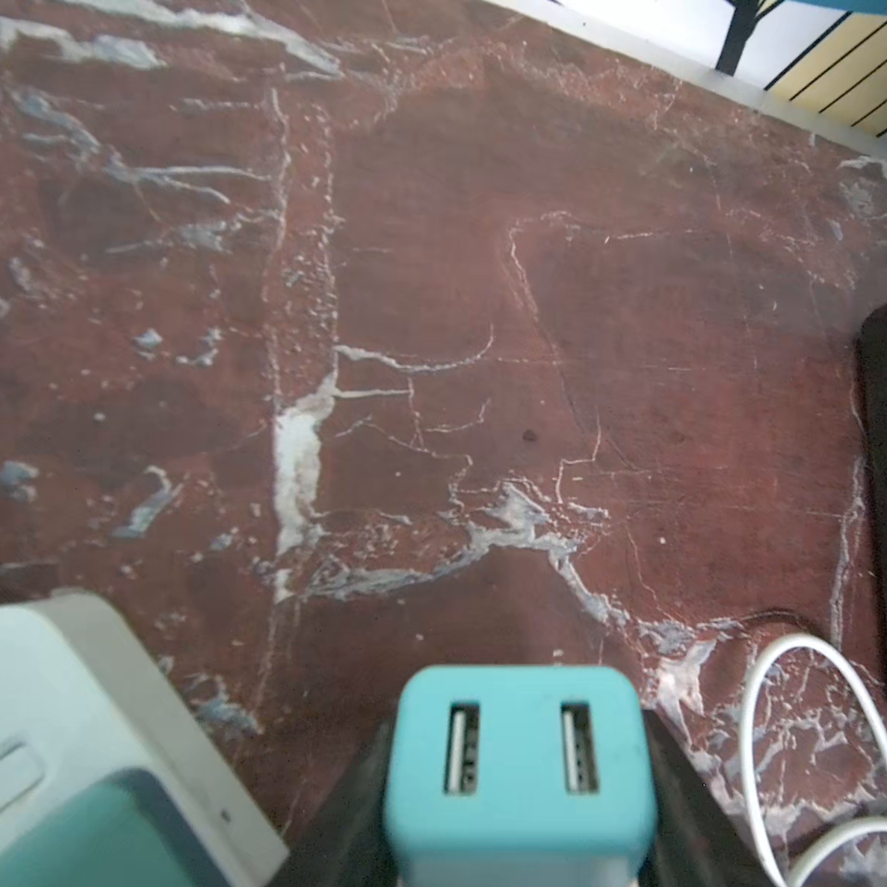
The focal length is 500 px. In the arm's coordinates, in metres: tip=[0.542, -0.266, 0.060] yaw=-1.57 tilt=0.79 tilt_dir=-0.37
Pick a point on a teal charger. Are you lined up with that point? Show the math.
Teal charger: at (519, 805)
Going straight down, the gripper lands at: (515, 730)
Offset right in the image ≈ -0.008 m
Offset up in the image ≈ -0.003 m
Image right, in the arm's axes = (cos(yaw), sin(yaw)) = (cos(-1.57), sin(-1.57)) = (0.001, -1.000)
Image up, in the arm's axes = (-sin(yaw), cos(yaw)) = (1.000, 0.001)
Move = offset right · image right + offset up · image up = -0.008 · (0.001, -1.000) + (-0.003) · (1.000, 0.001) = (-0.003, 0.008) m
New position = tip + move = (0.542, -0.266) + (-0.003, 0.008) = (0.539, -0.258) m
Length of the move = √((-0.003)² + 0.008²) = 0.009 m
Lined up (within 0.02 m)? 0.009 < 0.02, so yes
